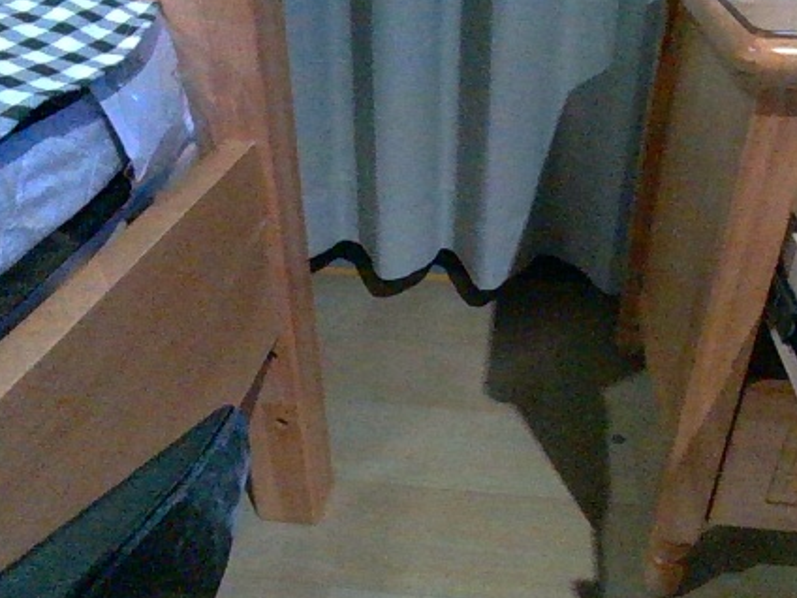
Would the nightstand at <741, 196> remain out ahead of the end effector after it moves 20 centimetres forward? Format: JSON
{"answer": true}
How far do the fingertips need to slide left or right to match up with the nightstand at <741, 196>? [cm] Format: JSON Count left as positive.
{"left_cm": -14.5}
